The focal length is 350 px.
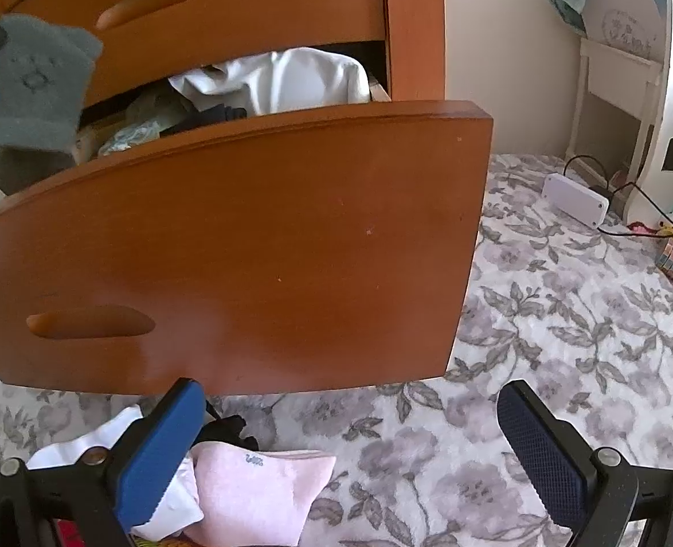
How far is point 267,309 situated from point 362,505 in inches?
7.85

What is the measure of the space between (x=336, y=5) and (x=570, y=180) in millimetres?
461

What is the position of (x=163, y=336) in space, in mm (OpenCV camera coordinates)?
(-84, 30, 154)

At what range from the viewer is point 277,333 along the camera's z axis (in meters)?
0.154

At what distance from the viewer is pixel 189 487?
0.182m

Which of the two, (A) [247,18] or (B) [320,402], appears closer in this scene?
(A) [247,18]

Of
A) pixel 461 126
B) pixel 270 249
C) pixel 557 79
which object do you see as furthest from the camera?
pixel 557 79

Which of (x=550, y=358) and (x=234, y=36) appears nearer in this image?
(x=234, y=36)

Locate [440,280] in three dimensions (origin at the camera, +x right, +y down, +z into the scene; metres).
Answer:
(0.041, 0.003, 0.135)

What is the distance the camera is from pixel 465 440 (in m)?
0.265

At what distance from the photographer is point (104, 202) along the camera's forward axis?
10.4cm

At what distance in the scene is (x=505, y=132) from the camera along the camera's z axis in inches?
24.94

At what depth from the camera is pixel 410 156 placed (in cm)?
10.0

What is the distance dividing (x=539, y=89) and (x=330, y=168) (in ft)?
2.328

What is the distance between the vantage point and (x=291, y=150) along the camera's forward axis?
0.098m

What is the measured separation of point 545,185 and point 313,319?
52.9 centimetres

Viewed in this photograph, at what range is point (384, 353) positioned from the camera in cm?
16.7

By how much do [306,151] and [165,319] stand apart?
3.96 inches

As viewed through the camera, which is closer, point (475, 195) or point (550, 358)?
point (475, 195)

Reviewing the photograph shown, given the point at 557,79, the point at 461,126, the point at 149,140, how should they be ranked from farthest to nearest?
the point at 557,79 > the point at 149,140 > the point at 461,126

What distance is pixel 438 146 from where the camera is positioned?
98 mm

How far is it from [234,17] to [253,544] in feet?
1.284

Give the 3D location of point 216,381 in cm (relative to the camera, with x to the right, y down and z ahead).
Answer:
(-6.7, 6.0, 18.1)
